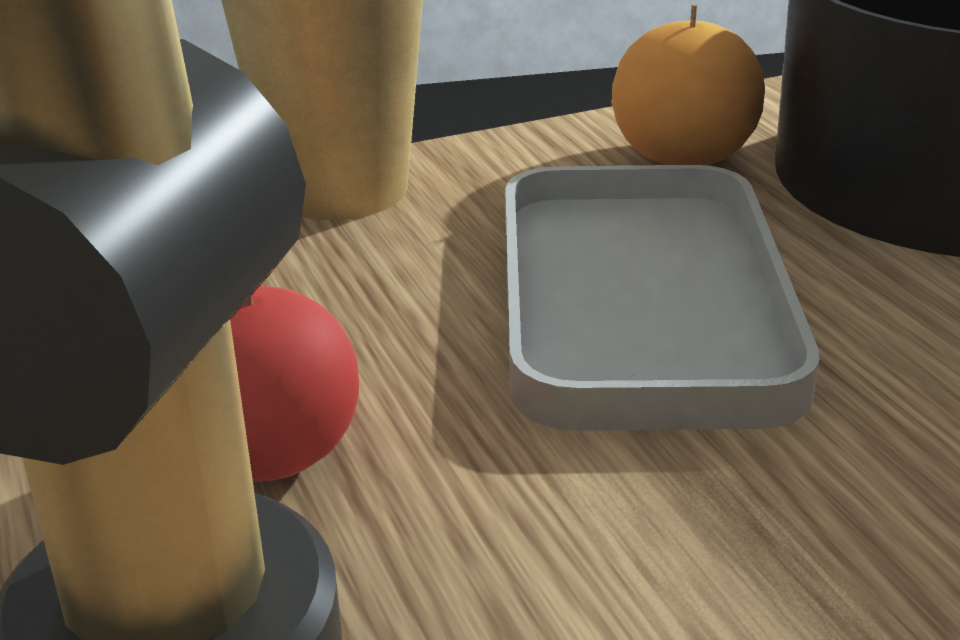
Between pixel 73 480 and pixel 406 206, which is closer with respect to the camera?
pixel 73 480

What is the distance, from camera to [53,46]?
223 mm

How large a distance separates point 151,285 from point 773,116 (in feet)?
1.596

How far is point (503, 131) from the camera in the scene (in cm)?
64.7

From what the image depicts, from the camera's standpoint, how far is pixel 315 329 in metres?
0.388

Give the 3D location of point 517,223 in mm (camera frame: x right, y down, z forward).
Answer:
(16, -42, 553)

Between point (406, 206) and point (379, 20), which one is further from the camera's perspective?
point (406, 206)

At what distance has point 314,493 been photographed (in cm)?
40.3

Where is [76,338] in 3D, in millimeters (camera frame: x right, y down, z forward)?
(-75, 3, 235)

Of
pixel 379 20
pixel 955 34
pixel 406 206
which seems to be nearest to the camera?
pixel 955 34

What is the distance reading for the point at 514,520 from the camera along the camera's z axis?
39.0 centimetres

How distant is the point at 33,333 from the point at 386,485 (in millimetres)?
184

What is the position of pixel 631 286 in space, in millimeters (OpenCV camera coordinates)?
(60, -13, 505)

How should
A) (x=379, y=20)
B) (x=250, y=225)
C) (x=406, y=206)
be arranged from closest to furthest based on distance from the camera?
(x=250, y=225) → (x=379, y=20) → (x=406, y=206)

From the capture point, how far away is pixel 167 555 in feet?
0.931

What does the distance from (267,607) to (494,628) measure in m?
0.071

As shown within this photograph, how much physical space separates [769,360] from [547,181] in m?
0.153

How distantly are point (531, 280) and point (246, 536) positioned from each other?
0.232 metres

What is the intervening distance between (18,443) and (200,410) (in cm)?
3.8

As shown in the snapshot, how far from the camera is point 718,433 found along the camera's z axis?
427mm

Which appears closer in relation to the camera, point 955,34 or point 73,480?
point 73,480

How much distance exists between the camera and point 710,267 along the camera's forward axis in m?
0.517

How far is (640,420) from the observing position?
427mm
